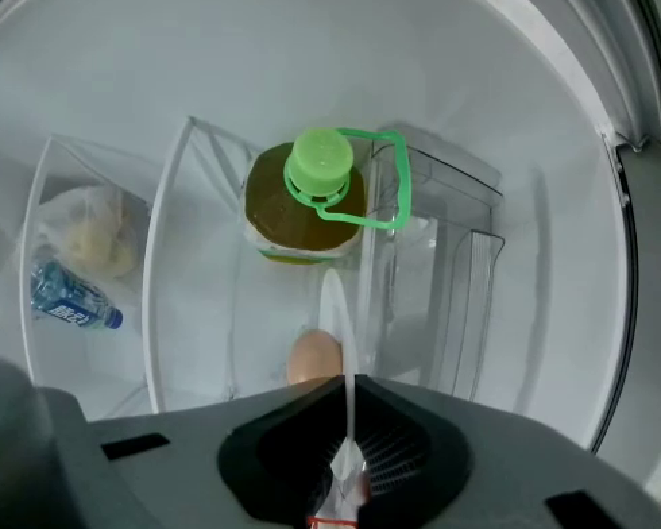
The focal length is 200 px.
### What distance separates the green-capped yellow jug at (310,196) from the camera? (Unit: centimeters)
11.2 cm.

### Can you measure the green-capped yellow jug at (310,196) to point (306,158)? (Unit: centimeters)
2.5 cm.

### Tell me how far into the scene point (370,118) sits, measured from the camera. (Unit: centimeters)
14.3 cm.

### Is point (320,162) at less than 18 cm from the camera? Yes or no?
Yes.

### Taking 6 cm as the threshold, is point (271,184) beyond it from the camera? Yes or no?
Yes.

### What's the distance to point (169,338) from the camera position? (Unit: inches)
14.5 in.

